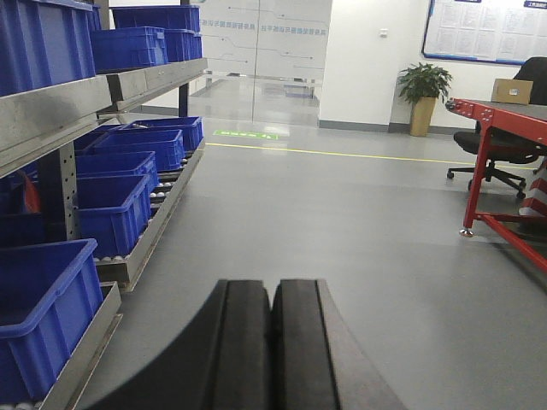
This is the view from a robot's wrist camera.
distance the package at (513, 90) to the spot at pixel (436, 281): 5.2 ft
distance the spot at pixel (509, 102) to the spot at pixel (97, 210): 9.0 ft
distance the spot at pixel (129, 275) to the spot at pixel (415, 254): 5.3 ft
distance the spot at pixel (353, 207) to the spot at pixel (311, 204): 1.0 ft
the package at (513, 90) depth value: 9.3 ft
